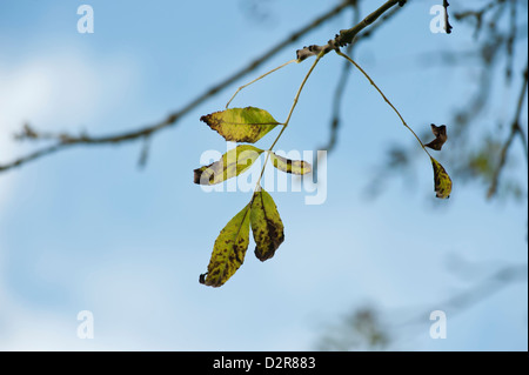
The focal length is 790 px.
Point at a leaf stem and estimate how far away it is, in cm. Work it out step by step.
Location: (288, 118)
Edge pixels: (250, 202), (321, 52)
Span in pixels = sqrt((321 - 250)^2 + (202 - 52)^2) = 166 px
Physical span ≈ 11.6 cm
Depth = focal length * physical span / span in pixels = 790 * 11.6 / 166 = 55.2 cm
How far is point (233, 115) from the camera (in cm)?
54.7
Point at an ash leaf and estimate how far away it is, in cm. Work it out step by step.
Location: (241, 124)
Edge pixels: (200, 120), (279, 124)
Span in pixels = sqrt((279 - 200)^2 + (124 - 120)^2) = 79 px
Physical span ≈ 5.5 cm
Depth = focal length * physical span / span in pixels = 790 * 5.5 / 79 = 55.0 cm
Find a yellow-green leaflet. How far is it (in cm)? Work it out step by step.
Location: (228, 249)
Edge pixels: (211, 286), (249, 206)
Span in pixels = sqrt((249 - 211)^2 + (286 - 206)^2) = 89 px
Physical span ≈ 6.0 cm
Depth = focal length * physical span / span in pixels = 790 * 6.0 / 89 = 53.3 cm
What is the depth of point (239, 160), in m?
0.55
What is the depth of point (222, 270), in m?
0.54
